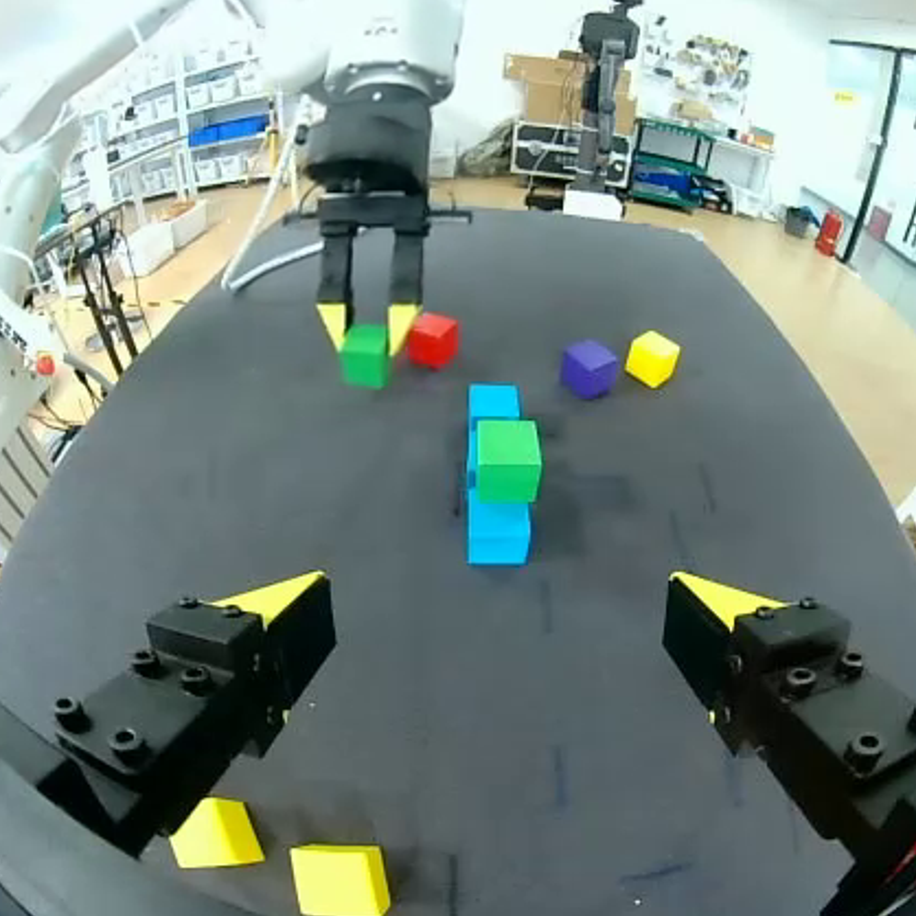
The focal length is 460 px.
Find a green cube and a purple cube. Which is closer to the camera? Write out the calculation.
Green cube: pixel (509, 445), depth: about 22.2 cm
Purple cube: pixel (586, 367), depth: about 33.1 cm
Compare the depths: 22.2 < 33.1
Closer: green cube
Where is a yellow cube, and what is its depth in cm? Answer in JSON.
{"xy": [656, 356], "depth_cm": 35.2}
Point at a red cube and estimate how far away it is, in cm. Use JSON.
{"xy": [430, 334], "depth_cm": 34.3}
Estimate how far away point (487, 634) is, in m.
0.207
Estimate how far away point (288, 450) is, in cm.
28.1
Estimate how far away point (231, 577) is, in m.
0.208
